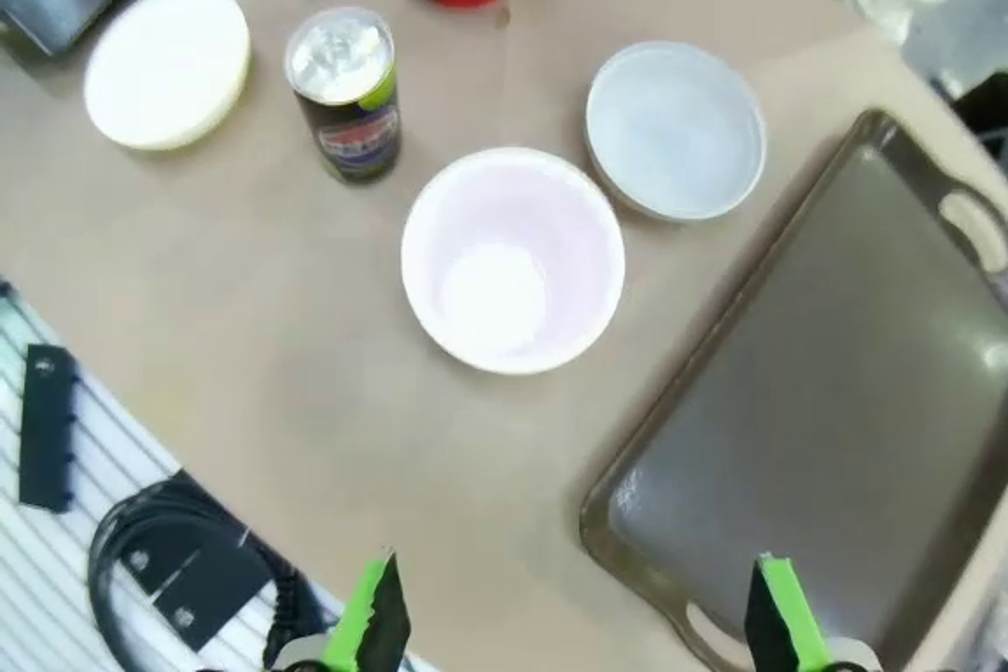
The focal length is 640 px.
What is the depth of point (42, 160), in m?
0.317
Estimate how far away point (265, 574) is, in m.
0.467
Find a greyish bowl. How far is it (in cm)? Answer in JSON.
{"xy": [674, 128], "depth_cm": 39.8}
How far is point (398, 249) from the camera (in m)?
0.367
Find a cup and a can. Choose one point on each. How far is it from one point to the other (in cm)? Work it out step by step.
Cup: pixel (513, 258), depth ≈ 38.0 cm
Can: pixel (347, 93), depth ≈ 25.0 cm
Offset across the image ≈ 8.3 cm
Depth offset = 38.0 − 25.0 = 13.0 cm
Total distance = √(offset across the image² + depth offset²) = √(8.3² + 13.0²) = 15.4 cm
